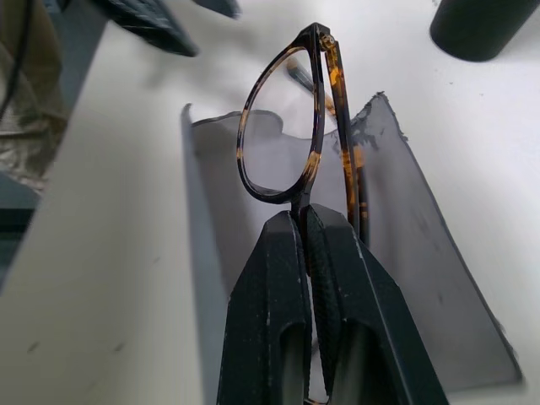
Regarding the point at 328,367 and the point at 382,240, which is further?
the point at 382,240

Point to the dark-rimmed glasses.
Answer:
(280,126)

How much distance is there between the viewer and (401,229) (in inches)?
7.07

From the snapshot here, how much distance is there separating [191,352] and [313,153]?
10.4 cm

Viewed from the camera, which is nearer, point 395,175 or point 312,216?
point 312,216

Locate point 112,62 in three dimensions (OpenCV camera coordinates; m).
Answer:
(-0.114, -0.104, 0.246)

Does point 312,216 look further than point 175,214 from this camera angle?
No

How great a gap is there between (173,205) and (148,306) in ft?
0.183

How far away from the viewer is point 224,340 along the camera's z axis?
60mm

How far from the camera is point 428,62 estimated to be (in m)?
0.265

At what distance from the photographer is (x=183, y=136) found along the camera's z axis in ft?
0.687

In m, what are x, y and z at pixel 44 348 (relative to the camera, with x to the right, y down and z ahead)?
(-0.098, 0.065, 0.146)

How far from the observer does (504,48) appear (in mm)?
282

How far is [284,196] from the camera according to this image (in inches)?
4.36

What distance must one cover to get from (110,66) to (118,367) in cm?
20.6

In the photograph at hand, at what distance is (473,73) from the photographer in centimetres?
26.1

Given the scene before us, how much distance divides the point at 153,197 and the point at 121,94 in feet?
0.297

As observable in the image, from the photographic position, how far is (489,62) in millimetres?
270
